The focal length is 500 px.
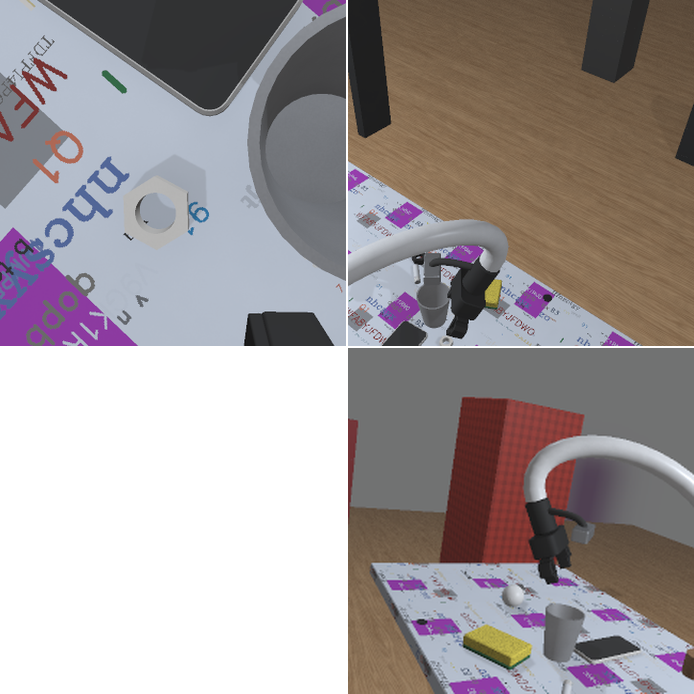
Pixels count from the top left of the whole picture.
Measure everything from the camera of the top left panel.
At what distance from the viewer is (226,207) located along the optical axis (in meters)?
0.211

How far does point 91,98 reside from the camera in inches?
8.42

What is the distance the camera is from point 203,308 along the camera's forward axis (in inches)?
8.39

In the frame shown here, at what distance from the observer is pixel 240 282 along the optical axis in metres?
0.212

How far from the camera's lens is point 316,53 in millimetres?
145

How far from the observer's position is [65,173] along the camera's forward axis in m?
0.216

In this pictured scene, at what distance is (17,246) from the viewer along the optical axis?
0.218 metres
